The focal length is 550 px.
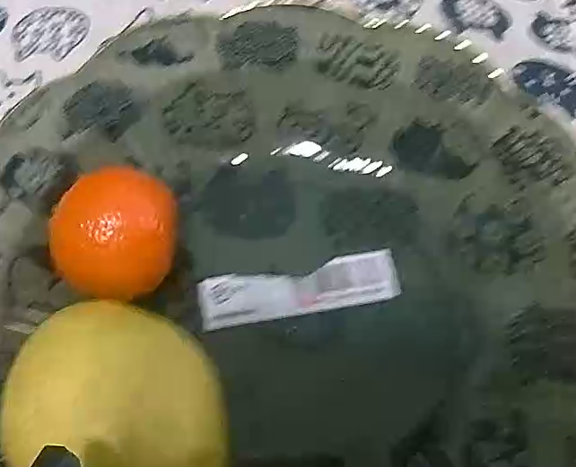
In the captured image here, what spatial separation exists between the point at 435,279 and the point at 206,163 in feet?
0.356

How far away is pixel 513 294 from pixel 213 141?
14.4 centimetres

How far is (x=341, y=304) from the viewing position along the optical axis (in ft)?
0.695

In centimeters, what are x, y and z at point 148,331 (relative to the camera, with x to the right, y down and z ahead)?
(-4.0, 2.7, 15.1)

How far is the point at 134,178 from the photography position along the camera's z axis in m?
0.188

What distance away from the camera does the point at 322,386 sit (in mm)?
198

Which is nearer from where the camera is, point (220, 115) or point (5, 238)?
point (5, 238)

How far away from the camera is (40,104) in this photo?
23.6cm

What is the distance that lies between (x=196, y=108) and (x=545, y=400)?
0.634 feet

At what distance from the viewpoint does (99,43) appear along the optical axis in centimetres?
26.1

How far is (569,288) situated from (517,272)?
0.076 feet

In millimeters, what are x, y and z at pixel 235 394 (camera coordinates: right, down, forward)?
(-19, 59, 194)

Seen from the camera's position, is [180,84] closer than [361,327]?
No

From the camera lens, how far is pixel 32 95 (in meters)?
0.237

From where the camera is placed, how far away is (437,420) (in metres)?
0.194

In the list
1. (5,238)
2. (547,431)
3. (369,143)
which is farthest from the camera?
(369,143)

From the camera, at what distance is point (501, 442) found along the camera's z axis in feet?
0.606
